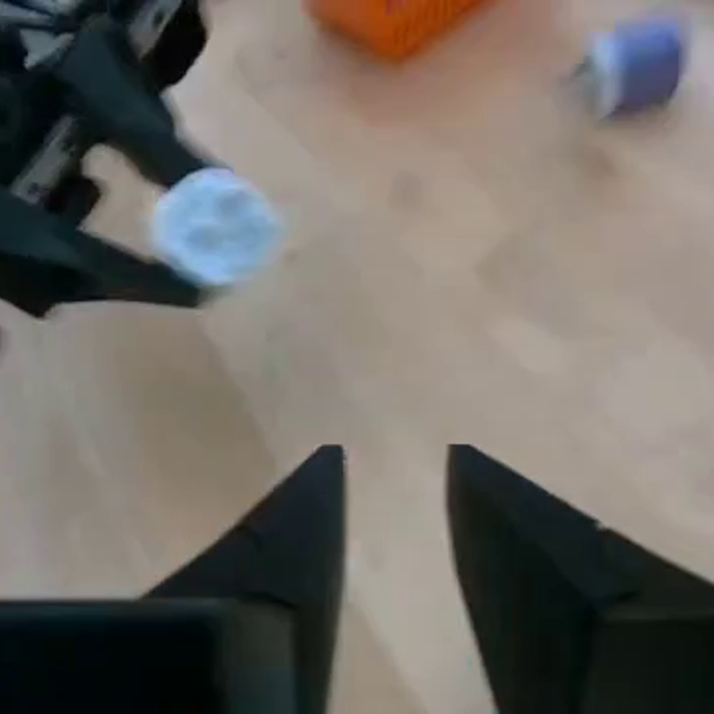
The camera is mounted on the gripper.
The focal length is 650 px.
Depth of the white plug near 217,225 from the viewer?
19.3 centimeters
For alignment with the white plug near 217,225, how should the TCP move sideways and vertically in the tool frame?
Left: 4.6 centimeters, up: 2.6 centimeters
